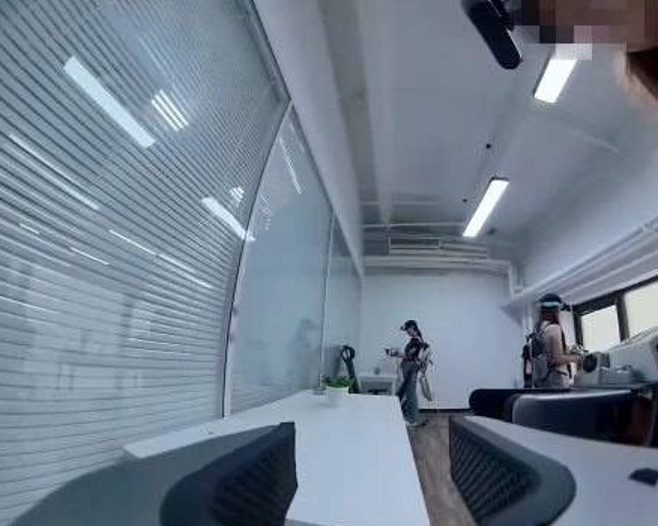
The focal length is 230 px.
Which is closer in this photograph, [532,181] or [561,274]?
[561,274]

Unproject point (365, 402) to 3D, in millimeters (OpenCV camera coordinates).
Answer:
(180, 748, 1060)

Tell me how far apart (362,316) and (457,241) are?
217.3cm

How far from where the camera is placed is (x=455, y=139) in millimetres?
2268

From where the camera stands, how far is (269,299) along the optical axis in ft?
3.549

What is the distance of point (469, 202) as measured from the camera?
308.4 centimetres

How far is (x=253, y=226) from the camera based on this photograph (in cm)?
95.0

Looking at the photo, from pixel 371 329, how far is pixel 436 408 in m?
1.775

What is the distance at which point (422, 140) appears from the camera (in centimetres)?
241.9

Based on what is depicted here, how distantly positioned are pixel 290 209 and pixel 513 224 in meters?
3.691

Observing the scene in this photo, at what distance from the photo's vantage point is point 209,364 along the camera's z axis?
0.662 metres

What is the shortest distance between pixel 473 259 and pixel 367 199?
2.084 metres

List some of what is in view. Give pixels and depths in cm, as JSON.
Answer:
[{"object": "white tabletop", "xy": [353, 466], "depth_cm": 35.6}, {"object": "small plant", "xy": [338, 385], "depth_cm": 92.8}]

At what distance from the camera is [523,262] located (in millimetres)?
3113

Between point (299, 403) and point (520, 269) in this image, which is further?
point (520, 269)

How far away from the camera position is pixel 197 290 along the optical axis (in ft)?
2.171

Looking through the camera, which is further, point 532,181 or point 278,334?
point 532,181

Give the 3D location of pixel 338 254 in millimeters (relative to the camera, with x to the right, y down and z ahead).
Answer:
(102, -90, 2430)
